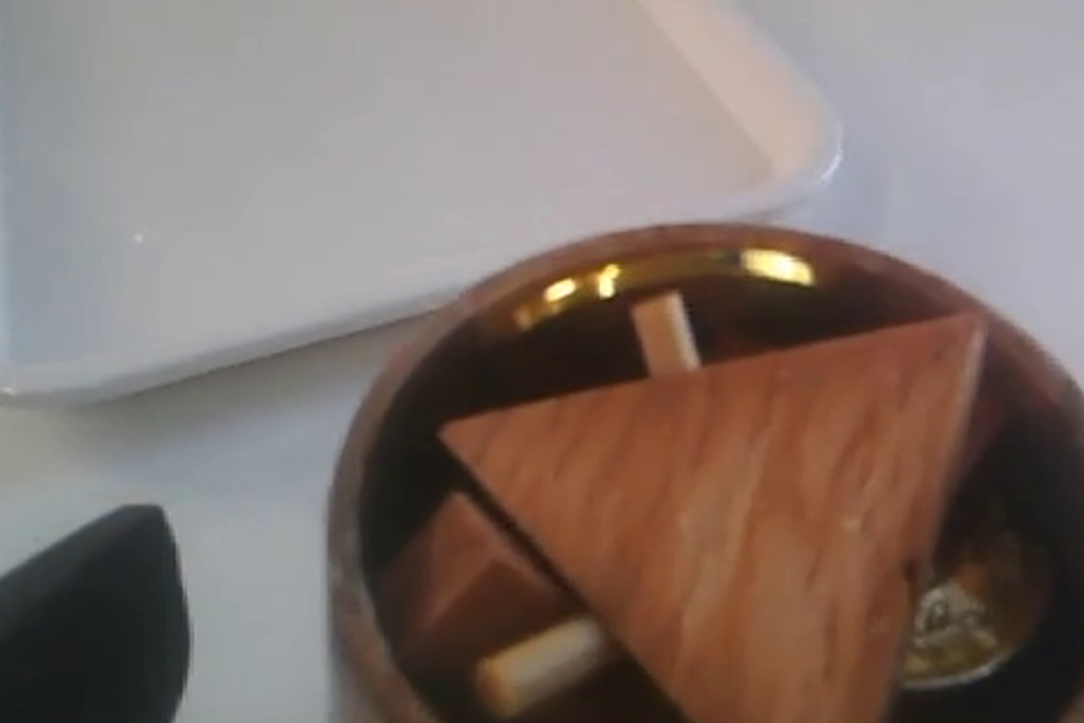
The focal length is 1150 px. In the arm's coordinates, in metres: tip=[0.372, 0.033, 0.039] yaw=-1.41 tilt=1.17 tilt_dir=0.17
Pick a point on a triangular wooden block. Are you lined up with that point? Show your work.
Triangular wooden block: at (764, 518)
Spot straight below the gripper: (658, 650)
Error right in the image ≈ 0.008 m
Error up in the image ≈ -0.009 m (measured in the arm's xy plane; from this camera angle, the point appears above the landing spot)
Image right, in the arm's axes = (cos(yaw), sin(yaw)) = (cos(-1.41), sin(-1.41)) = (0.160, -0.987)
Image up, in the arm's axes = (-sin(yaw), cos(yaw)) = (0.987, 0.160)
Move = error right × image right + error up × image up = 0.008 × (0.160, -0.987) + (-0.009) × (0.987, 0.160) = (-0.008, -0.009) m
New position = tip + move = (0.372, 0.033) + (-0.008, -0.009) = (0.364, 0.024) m
Length of the move = √((-0.008)² + (-0.009)²) = 0.012 m
Lined up (within 0.02 m)? 0.012 < 0.02, so yes
